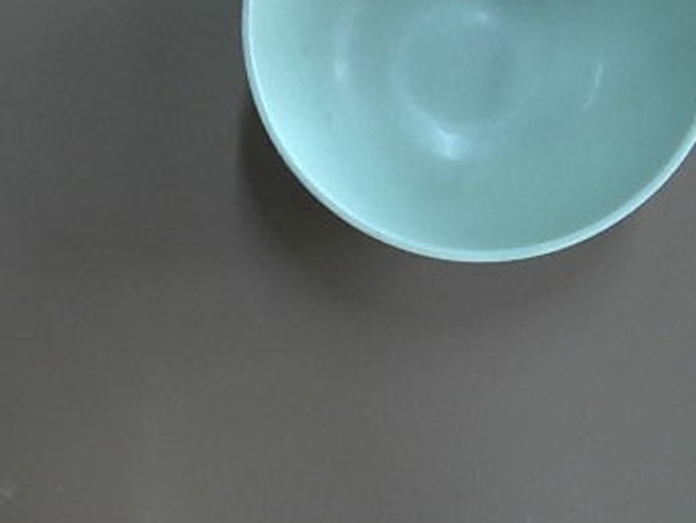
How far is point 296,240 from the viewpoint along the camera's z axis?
324 mm

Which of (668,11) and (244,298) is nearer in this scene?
(668,11)

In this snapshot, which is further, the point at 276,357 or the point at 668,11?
the point at 276,357

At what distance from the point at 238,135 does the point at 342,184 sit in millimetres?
64

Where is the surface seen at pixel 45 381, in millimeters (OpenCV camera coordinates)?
(-108, 43, 331)

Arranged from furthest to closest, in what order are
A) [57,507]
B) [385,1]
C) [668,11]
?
1. [57,507]
2. [385,1]
3. [668,11]

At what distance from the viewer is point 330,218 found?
0.323m

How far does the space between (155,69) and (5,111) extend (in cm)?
5.7

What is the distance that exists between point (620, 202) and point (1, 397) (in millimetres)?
222

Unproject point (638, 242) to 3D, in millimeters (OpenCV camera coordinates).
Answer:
(98, -7, 317)

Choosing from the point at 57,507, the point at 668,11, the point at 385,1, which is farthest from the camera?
the point at 57,507

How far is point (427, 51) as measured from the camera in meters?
0.313

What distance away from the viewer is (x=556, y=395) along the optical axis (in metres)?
0.321

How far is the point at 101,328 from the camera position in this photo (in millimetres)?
329

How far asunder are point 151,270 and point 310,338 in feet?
0.201

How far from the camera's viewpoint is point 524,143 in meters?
0.310

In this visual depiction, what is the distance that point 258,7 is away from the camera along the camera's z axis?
26.6 centimetres

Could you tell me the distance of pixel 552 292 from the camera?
0.320 meters

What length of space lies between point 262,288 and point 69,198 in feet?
0.250

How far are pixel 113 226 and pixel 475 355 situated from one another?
0.135 m

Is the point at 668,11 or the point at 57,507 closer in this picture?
the point at 668,11

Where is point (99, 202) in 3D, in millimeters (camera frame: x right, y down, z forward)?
(-88, -21, 327)

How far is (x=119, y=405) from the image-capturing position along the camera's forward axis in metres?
0.329
